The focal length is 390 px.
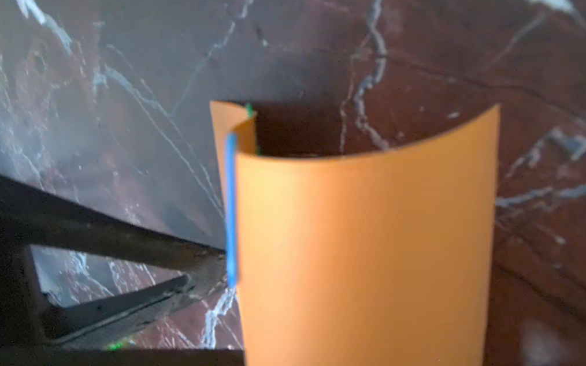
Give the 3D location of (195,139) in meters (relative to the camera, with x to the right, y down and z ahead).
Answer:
(-0.033, -0.014, 0.146)

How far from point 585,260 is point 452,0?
52 millimetres

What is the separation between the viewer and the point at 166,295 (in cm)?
14.7

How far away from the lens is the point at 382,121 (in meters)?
0.09

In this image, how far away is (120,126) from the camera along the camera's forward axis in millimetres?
186

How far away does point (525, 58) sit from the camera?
64 mm

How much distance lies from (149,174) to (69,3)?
0.08m

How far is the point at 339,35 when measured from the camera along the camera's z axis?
9.2 centimetres

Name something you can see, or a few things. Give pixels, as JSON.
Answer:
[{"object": "orange sheet", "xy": [363, 313]}]

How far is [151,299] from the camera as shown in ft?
0.48

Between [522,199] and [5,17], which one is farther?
[5,17]

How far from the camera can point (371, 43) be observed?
0.09 m

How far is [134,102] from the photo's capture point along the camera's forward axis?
17.1 cm

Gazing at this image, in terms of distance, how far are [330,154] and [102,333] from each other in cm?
10.4

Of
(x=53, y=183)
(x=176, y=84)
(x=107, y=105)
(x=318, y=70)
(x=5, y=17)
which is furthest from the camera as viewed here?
(x=53, y=183)

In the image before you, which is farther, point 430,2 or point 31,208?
point 31,208

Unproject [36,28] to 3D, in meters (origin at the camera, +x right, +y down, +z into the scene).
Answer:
(-0.126, -0.072, 0.225)
